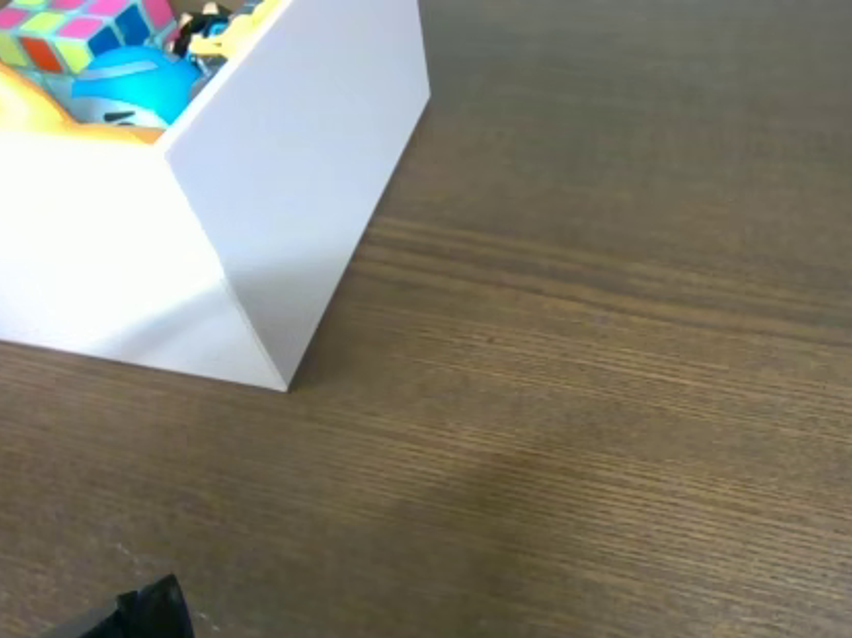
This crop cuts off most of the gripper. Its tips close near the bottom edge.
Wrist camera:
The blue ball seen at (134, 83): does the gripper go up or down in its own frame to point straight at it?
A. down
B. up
B
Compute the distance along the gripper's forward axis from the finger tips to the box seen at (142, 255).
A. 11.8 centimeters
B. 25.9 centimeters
A
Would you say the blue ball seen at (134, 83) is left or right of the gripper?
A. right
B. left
B
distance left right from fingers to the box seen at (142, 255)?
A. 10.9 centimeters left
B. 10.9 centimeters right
A
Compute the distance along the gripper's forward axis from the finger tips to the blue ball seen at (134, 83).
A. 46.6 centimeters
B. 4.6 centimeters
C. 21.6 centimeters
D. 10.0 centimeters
C
